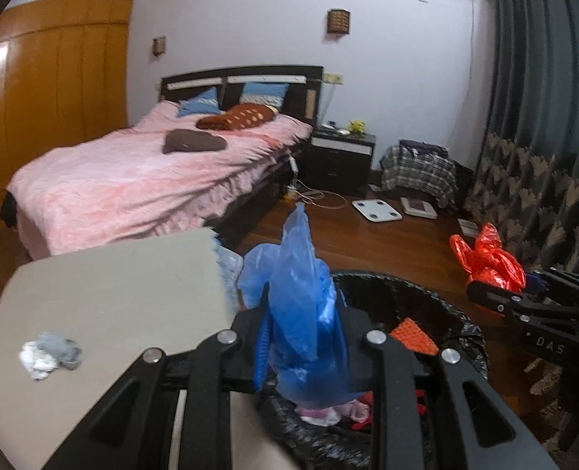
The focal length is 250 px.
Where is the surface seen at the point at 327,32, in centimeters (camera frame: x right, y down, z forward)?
(31.1, -176.9, 162.8)

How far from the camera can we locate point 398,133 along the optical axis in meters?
1.890

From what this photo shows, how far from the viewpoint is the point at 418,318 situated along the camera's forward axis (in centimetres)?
38.2

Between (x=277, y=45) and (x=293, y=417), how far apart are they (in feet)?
8.305

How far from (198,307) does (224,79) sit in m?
2.464

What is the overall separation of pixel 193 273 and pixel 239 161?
0.874m

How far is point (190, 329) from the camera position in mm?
312

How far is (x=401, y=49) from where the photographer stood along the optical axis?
59.51 inches

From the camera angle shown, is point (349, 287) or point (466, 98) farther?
point (466, 98)

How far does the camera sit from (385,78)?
1697 millimetres

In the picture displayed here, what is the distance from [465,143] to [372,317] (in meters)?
2.107

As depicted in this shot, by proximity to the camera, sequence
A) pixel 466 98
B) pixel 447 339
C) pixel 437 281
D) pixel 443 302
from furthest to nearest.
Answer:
pixel 466 98
pixel 437 281
pixel 443 302
pixel 447 339

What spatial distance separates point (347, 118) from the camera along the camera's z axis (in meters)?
1.987

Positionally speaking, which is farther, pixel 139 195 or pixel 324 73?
pixel 324 73

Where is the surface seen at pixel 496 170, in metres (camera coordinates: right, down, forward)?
(1.453, -0.455, 1.263)

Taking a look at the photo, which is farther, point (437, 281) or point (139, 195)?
point (437, 281)

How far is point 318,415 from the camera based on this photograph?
0.304 m

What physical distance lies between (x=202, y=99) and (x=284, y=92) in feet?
2.794

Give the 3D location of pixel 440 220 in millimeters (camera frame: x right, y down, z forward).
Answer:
(1179, -108, 1695)

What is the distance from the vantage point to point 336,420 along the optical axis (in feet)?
1.060

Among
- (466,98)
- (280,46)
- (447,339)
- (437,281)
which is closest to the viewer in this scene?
(447,339)

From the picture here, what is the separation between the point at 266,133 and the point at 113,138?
1.277 m

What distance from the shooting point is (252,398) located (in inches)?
9.23
